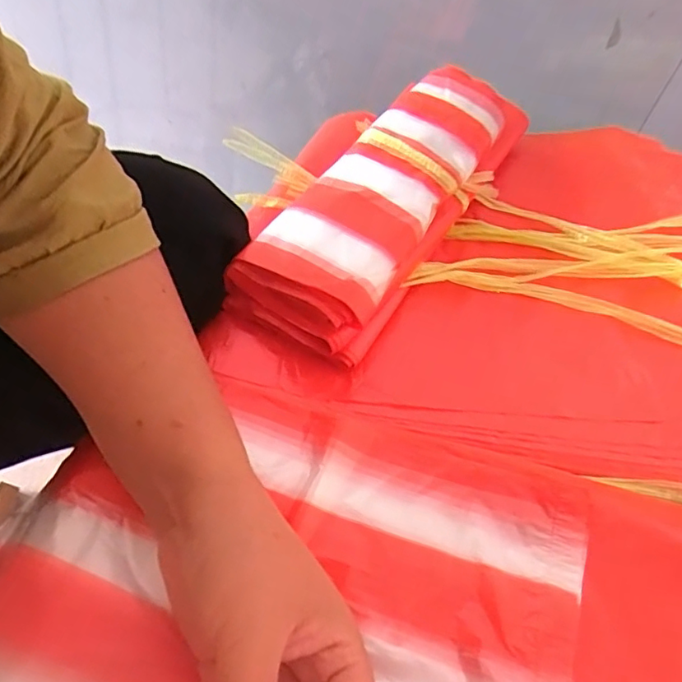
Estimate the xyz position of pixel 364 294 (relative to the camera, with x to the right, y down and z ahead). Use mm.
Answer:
(15, -31, 370)

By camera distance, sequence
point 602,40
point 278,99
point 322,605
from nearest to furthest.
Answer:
point 322,605, point 602,40, point 278,99

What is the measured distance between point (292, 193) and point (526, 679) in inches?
15.88

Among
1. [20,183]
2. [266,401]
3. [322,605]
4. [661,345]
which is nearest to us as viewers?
[322,605]

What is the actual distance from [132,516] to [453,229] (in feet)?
1.160

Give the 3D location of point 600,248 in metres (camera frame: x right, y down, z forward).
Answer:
(0.224, -0.079, 0.482)

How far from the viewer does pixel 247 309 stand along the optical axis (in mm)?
398

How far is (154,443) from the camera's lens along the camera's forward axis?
26.5 cm

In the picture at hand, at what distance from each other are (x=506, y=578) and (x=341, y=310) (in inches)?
7.25

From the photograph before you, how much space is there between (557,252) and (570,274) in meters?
0.026

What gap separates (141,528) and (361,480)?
0.129 metres

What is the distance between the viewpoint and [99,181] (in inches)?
11.75

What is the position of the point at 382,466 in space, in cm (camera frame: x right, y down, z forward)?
(2.5, 7.6, 33.0)

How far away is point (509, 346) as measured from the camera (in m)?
0.422

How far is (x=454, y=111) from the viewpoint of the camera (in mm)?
503

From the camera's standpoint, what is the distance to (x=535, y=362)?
41.4cm

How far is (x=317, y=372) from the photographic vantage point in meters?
0.384

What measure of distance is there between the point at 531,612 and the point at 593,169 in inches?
17.59

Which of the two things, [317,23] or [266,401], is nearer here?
[266,401]

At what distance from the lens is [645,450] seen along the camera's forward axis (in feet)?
1.252

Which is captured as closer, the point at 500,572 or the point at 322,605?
the point at 322,605

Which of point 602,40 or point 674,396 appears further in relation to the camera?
point 602,40

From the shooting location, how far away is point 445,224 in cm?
47.2
